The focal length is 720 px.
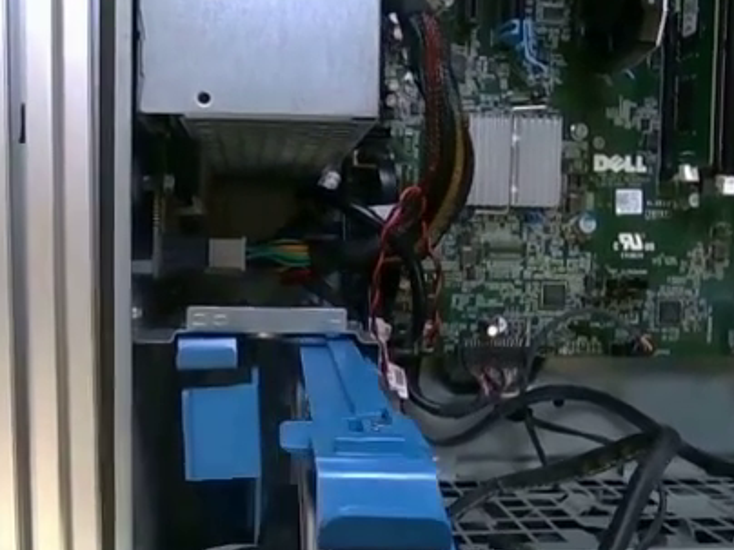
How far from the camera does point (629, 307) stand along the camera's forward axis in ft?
1.180

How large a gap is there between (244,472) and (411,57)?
0.539 feet

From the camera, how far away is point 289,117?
18.8cm

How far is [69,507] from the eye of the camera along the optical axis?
1.111 ft

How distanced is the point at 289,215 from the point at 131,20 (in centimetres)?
15.7

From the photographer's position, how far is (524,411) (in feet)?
1.129

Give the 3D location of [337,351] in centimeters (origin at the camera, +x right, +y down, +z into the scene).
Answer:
(-0.8, 2.0, 18.6)

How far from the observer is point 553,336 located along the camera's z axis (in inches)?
13.89

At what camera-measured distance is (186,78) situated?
183 mm

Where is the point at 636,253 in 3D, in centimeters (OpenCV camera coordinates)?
(12.8, -1.0, 35.9)

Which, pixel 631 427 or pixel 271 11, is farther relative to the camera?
pixel 631 427

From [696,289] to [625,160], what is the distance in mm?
72

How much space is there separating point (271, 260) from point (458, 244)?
4.29 inches

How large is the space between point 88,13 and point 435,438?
26.6 cm

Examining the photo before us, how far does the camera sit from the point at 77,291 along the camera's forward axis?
33.9 cm

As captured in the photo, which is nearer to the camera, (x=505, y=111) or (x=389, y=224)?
(x=389, y=224)

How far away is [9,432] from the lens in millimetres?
332

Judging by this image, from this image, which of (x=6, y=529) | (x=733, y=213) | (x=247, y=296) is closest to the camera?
(x=247, y=296)

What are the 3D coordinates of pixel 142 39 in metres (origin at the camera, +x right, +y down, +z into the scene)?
(-0.057, -0.061, 0.181)

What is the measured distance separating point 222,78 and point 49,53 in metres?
0.197

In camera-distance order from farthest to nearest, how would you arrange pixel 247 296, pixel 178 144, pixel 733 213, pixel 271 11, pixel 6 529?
pixel 733 213 → pixel 6 529 → pixel 247 296 → pixel 178 144 → pixel 271 11

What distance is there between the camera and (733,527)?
302mm

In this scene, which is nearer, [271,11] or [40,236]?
[271,11]
